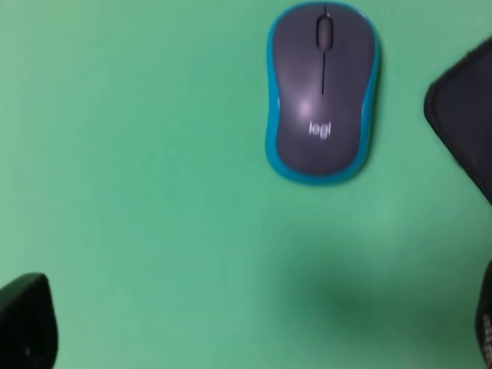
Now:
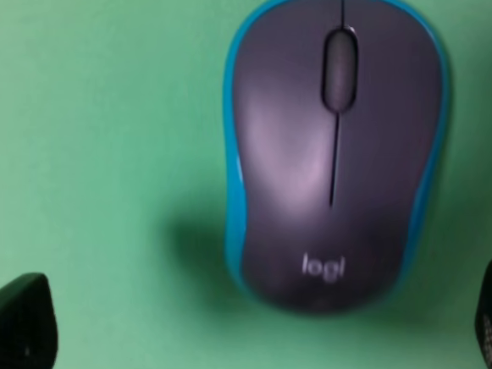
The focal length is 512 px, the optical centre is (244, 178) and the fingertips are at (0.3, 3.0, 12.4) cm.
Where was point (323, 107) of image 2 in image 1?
[317, 49]
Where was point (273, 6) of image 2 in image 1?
[291, 9]
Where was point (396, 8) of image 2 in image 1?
[351, 9]
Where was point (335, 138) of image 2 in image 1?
[323, 63]
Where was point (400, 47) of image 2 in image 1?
[355, 25]
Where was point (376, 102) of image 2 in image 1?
[344, 49]
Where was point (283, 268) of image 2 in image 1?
[298, 135]
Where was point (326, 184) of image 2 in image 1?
[320, 84]
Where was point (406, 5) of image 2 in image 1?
[355, 9]
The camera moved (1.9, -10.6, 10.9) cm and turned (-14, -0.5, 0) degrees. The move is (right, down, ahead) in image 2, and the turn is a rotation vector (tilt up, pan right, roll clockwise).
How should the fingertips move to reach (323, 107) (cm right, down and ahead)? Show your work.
Match in image 1: (317, 49)
Lens distortion: small
Corrected for the turn = (317, 49) rotated by (14, 0.5, 0) degrees = (329, -96)
Parallax in y = -96 − 107 = -203 px
Pixels from centre = -96 − 178 = -274 px
Depth = (focal length × move down − pixels from centre × move ahead) ÷ parallax = (512 × (-10.6) − (-274) × 10.9) ÷ (-203) = (-5427.2 − (-2986.6)) ÷ (-203) = -2440.6 ÷ (-203) = 12.0 cm
Right of the camera = (x − centre x) × depth ÷ focal length = (323 − 244) × 12.0 ÷ 512 = 1.9 cm
Down from the camera = (y − centre y) × depth ÷ focal length = (107 − 178) × 12.0 ÷ 512 = -1.7 cm
From the fingertips = (right, down, depth) − fingertips = (1.9, -1.7, 12.0) − (0.3, 3.0, 12.4) = (1.6, -4.7, -0.4) cm
Between the fingers? no
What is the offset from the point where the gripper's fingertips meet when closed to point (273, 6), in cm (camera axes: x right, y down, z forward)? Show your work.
Match in image 1: (291, 9)
Lens distortion: small
Corrected for the turn = (291, 9) rotated by (14, 0.5, 0) degrees = (302, -146)
Parallax in y = -146 − 6 = -152 px
Pixels from centre = -146 − 178 = -324 px
Depth = (focal length × move down − pixels from centre × move ahead) ÷ parallax = (512 × (-10.6) − (-324) × 10.9) ÷ (-152) = (-5427.2 − (-3531.6)) ÷ (-152) = -1895.6 ÷ (-152) = 12.5 cm
Right of the camera = (x − centre x) × depth ÷ focal length = (273 − 244) × 12.5 ÷ 512 = 0.7 cm
Down from the camera = (y − centre y) × depth ÷ focal length = (6 − 178) × 12.5 ÷ 512 = -4.2 cm
From the fingertips = (right, down, depth) − fingertips = (0.7, -4.2, 12.5) − (0.3, 3.0, 12.4) = (0.4, -7.2, 0.1) cm
Between the fingers? no
